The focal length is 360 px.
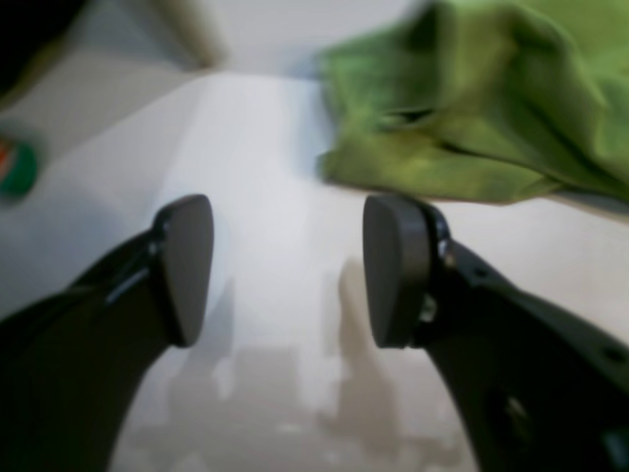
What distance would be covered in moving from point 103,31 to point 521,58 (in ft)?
0.91

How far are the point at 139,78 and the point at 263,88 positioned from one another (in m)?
0.10

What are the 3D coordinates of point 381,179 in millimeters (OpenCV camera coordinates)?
(35, -30, 192)

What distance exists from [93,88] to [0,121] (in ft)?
0.29

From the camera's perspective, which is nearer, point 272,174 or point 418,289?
point 418,289

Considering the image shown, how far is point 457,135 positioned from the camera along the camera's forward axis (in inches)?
7.11

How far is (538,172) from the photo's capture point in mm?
178

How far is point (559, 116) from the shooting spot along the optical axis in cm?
15.8

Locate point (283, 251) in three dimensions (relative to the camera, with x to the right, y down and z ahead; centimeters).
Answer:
(-1.9, 0.9, 21.0)

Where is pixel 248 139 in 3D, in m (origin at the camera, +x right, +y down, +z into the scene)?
(-0.042, -0.061, 0.223)

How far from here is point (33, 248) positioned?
242 millimetres

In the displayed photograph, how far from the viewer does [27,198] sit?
0.25m

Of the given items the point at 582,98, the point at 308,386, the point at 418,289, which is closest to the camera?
the point at 418,289

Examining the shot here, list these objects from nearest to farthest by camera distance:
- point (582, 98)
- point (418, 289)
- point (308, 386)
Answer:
point (418, 289) < point (582, 98) < point (308, 386)

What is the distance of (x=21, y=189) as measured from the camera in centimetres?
25.2

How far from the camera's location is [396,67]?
0.590ft

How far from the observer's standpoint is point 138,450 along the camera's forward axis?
21.5 centimetres

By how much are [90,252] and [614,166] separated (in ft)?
0.95

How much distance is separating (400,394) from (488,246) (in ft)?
0.30

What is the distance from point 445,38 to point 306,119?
9.3 cm

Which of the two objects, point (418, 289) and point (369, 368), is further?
point (369, 368)

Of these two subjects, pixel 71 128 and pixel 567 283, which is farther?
pixel 71 128

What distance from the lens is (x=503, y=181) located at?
0.18 metres
